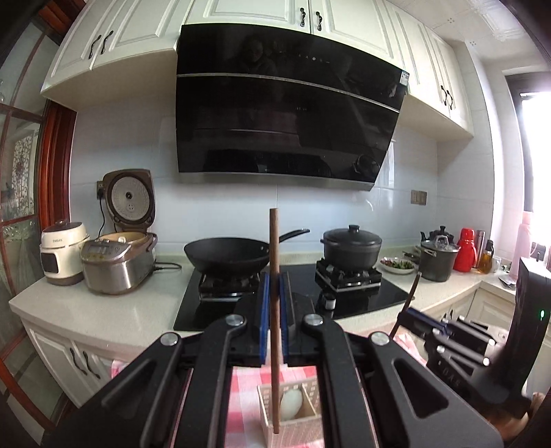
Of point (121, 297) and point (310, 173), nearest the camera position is point (121, 297).
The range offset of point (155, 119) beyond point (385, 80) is 7 inches.
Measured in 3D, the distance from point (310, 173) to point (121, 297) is 35 inches.
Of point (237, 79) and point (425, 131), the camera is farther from point (425, 131).
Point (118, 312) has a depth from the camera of 19 inches.
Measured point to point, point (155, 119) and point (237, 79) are 19 inches apart.
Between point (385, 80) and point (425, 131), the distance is 27 inches.
